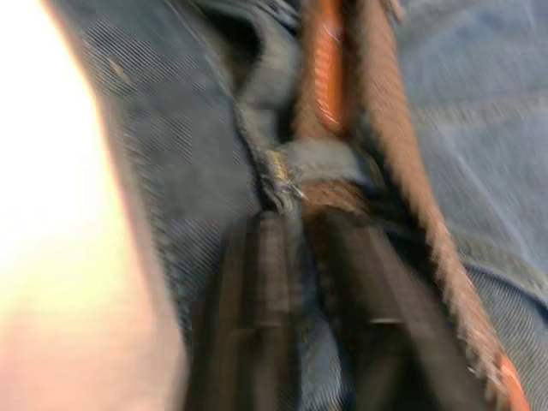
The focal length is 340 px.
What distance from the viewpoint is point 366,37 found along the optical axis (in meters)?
0.123

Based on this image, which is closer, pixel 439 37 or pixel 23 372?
pixel 23 372

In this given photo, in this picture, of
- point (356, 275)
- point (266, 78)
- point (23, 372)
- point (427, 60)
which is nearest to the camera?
point (356, 275)

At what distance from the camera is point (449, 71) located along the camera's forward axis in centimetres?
16.0

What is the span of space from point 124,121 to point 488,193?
0.137m

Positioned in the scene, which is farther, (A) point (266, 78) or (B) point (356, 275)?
(A) point (266, 78)

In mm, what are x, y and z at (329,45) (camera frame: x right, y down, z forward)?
(19, -55, 121)

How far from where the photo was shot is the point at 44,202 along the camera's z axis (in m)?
0.101

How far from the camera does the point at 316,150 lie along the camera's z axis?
105mm

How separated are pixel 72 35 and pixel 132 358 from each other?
11.3 cm

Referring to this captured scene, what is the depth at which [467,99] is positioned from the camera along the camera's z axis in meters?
0.156

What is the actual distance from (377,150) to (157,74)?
0.078m

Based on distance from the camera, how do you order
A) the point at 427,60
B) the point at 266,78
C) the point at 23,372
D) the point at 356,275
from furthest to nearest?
1. the point at 427,60
2. the point at 266,78
3. the point at 23,372
4. the point at 356,275

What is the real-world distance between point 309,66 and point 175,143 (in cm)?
5.2

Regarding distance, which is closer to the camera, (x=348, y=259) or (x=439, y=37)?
(x=348, y=259)

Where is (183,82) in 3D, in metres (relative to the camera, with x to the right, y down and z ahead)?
(-0.032, -0.040, 0.116)

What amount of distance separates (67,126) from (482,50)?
190 mm

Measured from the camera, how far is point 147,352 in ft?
0.303

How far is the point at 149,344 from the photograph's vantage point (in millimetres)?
93

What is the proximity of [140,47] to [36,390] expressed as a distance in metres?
0.109

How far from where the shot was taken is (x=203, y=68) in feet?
0.387

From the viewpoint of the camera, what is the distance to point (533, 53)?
180mm

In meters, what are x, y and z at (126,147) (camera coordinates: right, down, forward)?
(-0.048, -0.017, 0.109)
